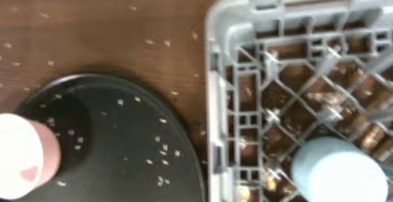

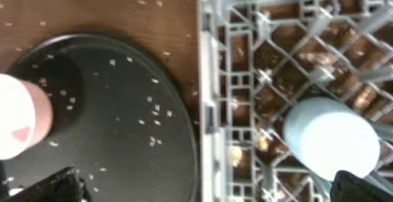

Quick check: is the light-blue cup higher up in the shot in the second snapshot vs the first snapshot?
Yes
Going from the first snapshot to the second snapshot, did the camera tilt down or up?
Down
